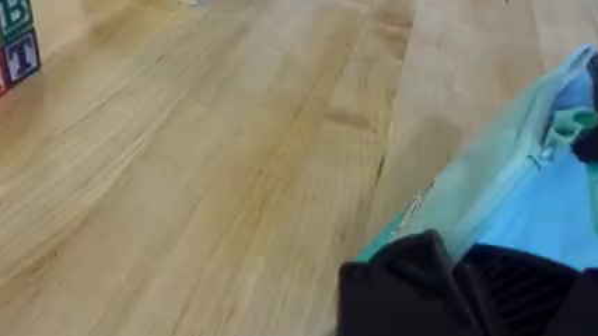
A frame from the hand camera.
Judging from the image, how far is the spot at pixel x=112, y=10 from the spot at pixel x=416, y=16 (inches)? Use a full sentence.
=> The 3D distance between the spot at pixel x=112, y=10 and the spot at pixel x=416, y=16 comes to 11 inches.
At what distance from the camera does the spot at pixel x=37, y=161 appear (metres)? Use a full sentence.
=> From the lens, the spot at pixel x=37, y=161 is about 0.28 metres away.
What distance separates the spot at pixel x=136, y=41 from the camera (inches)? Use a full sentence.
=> From the viewpoint of this photo, the spot at pixel x=136, y=41 is 15 inches away.
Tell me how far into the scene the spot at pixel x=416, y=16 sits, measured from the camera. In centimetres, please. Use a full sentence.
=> In camera coordinates, the spot at pixel x=416, y=16 has a depth of 52 centimetres.
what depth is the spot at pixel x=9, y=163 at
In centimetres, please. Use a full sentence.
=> The camera sees the spot at pixel x=9, y=163 at a depth of 28 centimetres.
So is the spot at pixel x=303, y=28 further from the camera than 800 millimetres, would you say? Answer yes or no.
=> No.
